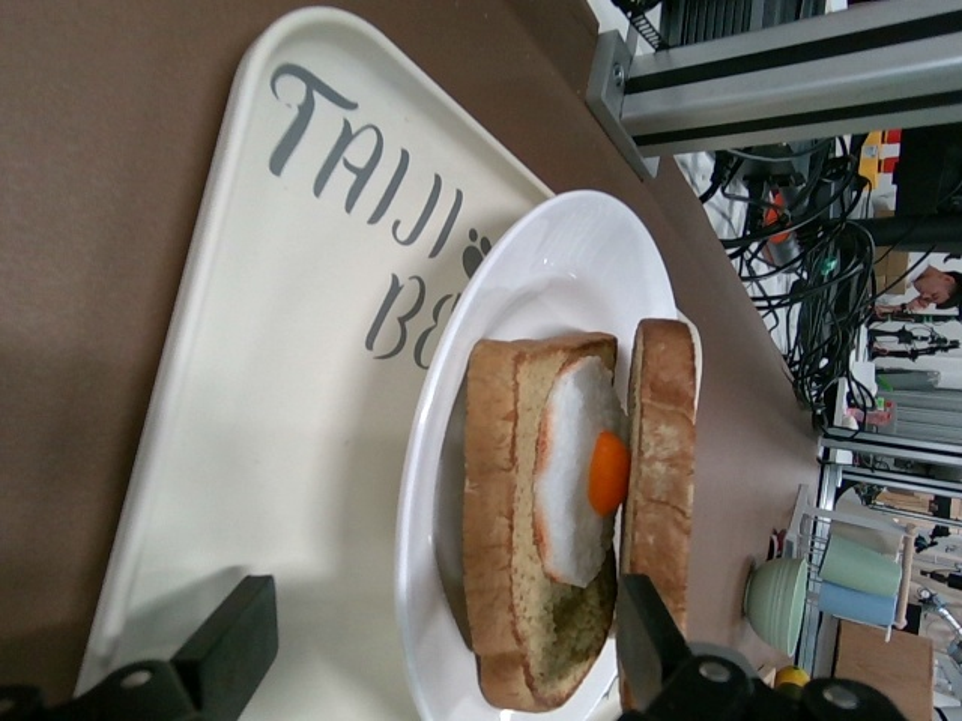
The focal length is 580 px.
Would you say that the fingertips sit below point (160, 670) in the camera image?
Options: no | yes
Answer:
no
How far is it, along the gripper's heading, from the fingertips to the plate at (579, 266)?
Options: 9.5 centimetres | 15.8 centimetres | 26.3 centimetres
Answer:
9.5 centimetres
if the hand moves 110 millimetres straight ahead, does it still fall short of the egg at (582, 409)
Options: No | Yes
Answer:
No
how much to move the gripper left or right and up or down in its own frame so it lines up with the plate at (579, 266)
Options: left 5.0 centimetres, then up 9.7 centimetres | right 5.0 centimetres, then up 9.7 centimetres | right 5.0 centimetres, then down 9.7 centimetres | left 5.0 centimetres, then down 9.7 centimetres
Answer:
right 5.0 centimetres, then up 9.7 centimetres
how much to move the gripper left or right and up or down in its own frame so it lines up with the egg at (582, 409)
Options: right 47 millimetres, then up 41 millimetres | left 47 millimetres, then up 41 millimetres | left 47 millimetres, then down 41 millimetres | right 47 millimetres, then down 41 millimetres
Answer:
right 47 millimetres, then up 41 millimetres
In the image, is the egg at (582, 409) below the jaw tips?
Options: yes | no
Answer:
no
